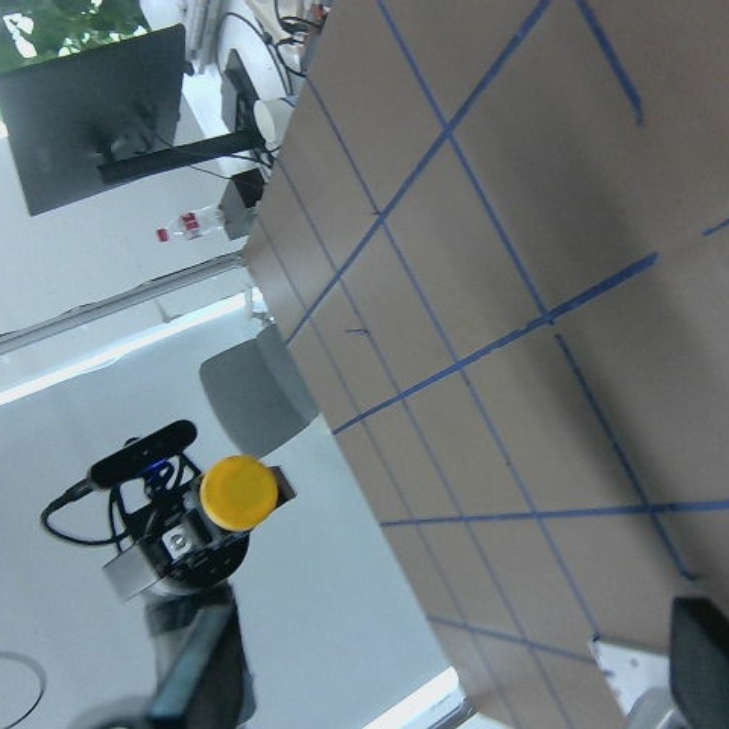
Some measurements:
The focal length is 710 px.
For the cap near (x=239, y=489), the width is 4.5 cm.
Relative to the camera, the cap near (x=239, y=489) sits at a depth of 40.8 cm.
